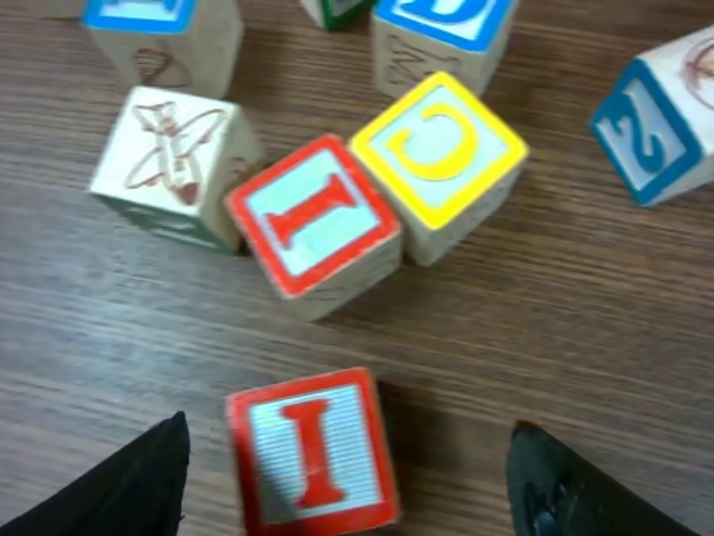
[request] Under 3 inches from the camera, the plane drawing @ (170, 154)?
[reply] no
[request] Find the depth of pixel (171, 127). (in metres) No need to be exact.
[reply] It's about 0.11 metres away.
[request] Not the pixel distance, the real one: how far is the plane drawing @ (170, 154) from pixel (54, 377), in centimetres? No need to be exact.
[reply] About 7 centimetres, straight-line.
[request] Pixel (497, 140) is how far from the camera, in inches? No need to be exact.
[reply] It's about 4 inches away.
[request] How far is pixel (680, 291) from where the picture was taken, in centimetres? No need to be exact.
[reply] Close to 12 centimetres.
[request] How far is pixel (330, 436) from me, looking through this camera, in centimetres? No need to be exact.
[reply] That's 9 centimetres.
